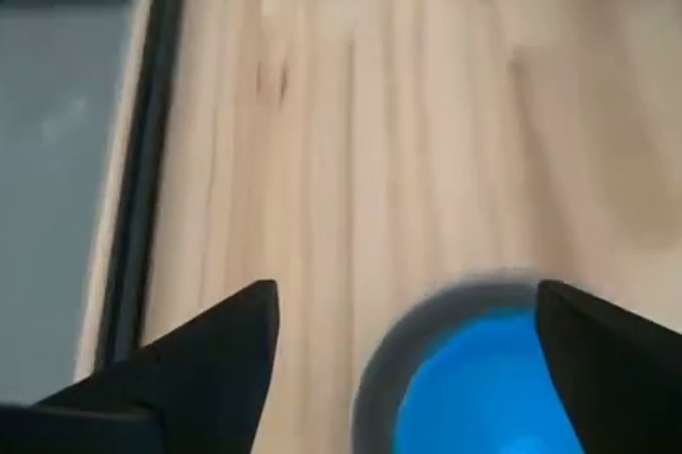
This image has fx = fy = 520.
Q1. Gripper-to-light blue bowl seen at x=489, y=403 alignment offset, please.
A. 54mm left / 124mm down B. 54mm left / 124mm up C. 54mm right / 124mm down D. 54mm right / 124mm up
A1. C

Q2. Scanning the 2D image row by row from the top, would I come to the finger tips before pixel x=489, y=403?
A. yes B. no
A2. A

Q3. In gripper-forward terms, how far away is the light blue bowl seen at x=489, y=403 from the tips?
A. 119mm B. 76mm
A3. A

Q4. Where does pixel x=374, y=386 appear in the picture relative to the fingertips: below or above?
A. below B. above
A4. A

